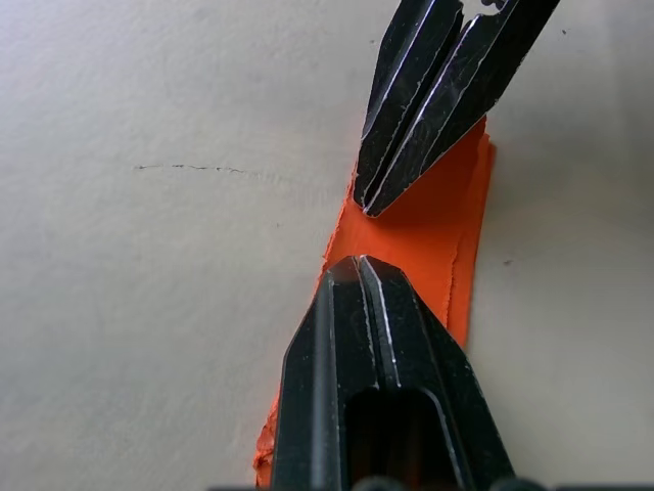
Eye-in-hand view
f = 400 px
From the viewpoint of this photo, the surface at (53,373) is 9.0 centimetres away.
The surface at (69,103) lies at roughly 12.8 centimetres from the camera.
The surface at (58,90) appears at a camera distance of 13.0 centimetres.
